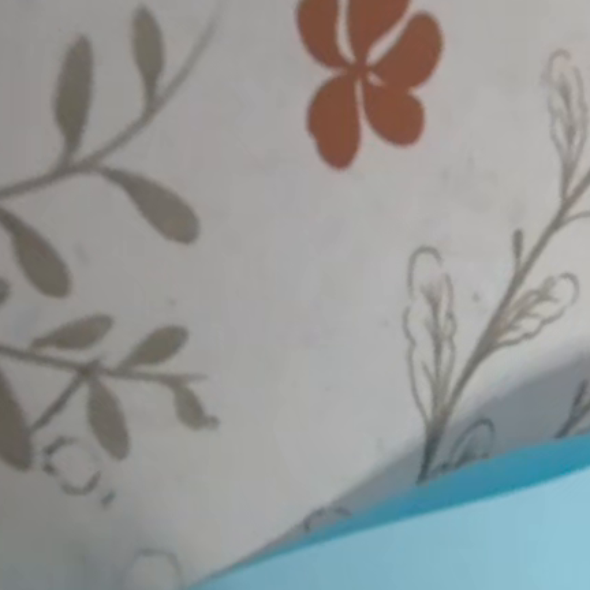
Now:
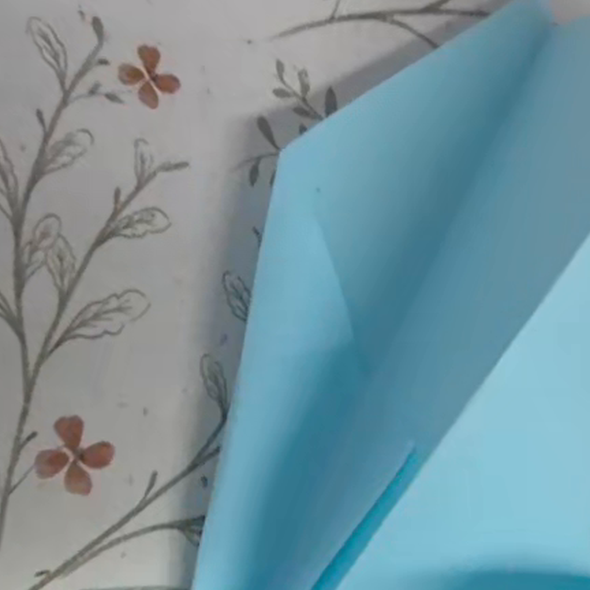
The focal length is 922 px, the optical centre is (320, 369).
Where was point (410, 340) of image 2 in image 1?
moved
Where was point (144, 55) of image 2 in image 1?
out of view
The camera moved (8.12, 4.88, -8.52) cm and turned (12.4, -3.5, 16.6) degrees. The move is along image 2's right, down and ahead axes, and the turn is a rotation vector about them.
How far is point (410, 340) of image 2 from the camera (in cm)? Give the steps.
Same point in image 1: it moved, so can't triangulate
Estimated depth ≈ 19.9 cm
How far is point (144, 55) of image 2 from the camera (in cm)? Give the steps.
Same point in image 1: out of view, so can't triangulate
Estimated depth ≈ 19.4 cm
